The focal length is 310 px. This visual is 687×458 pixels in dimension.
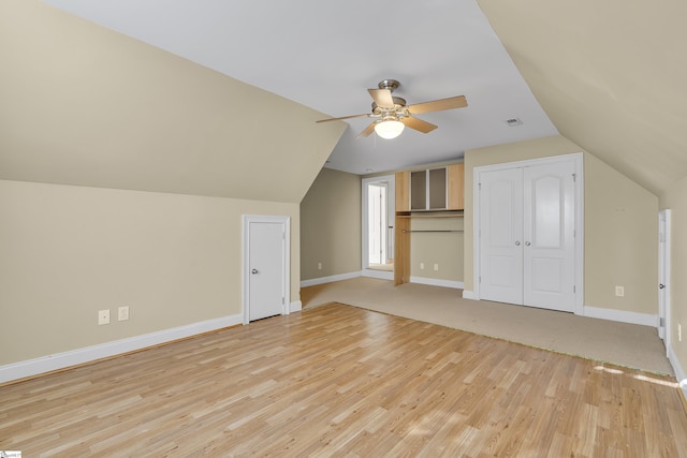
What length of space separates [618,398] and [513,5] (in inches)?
107

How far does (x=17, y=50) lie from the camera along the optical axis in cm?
196

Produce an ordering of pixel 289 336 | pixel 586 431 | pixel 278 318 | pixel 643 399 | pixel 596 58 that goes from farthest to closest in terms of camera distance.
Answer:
1. pixel 278 318
2. pixel 289 336
3. pixel 643 399
4. pixel 586 431
5. pixel 596 58

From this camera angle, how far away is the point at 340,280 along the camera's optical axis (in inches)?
283

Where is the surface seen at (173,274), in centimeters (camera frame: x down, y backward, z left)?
(50, -348, 188)

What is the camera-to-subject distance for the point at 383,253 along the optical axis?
8547mm

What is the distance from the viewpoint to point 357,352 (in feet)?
10.4

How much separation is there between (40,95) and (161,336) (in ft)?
7.87

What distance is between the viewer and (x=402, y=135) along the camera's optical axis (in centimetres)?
448

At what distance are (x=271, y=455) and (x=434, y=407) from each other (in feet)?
3.73

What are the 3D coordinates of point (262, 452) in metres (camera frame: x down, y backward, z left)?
(1.26, -1.78, 0.46)

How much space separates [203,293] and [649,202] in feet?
18.3

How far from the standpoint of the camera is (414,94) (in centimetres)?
312

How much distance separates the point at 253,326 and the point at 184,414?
187cm

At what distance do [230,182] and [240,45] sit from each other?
1786 millimetres

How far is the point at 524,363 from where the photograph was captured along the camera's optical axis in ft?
9.53

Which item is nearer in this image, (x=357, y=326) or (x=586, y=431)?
(x=586, y=431)

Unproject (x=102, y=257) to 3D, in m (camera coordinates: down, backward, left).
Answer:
(0.28, -3.01, 2.31)

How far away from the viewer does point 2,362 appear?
2.54m

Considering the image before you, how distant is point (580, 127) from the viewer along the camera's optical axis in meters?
2.99

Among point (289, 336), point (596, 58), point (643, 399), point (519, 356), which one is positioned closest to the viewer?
point (596, 58)

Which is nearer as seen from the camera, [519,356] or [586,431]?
[586,431]

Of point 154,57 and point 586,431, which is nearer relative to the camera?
point 586,431
